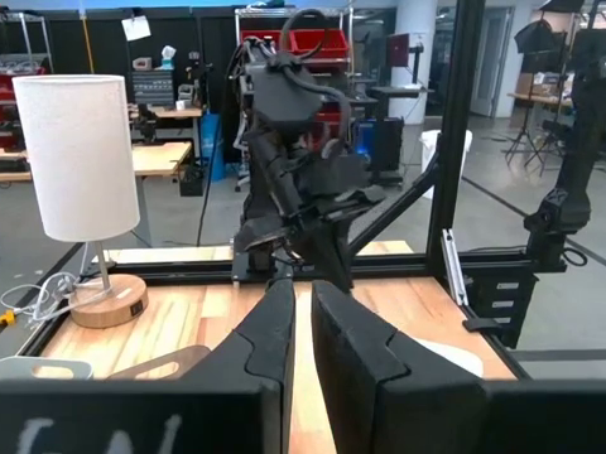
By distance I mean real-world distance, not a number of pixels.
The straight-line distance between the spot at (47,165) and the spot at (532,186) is 172.4 inches.
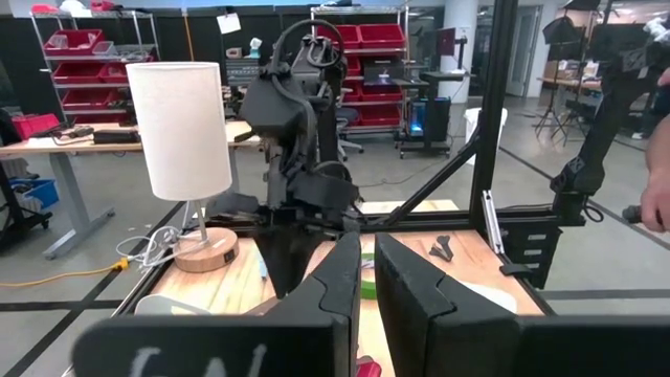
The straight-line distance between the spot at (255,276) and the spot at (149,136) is 13.1 inches.
